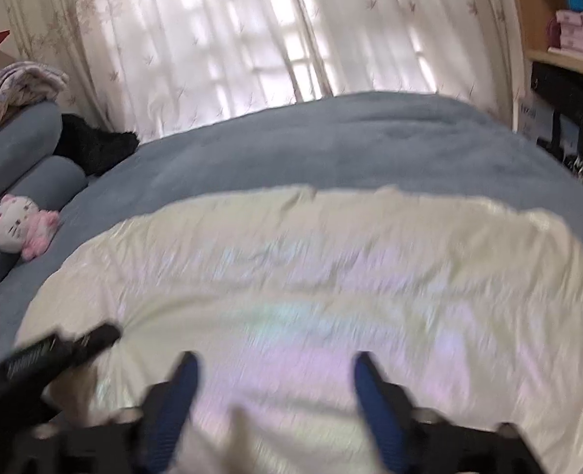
the blue bed cover @ (324, 147) / the surface at (251, 172) distance:
17.0 cm
depth to the blue bed cover @ (324, 147):
64.4 cm
distance from camera to the surface at (443, 454):
5.6 cm
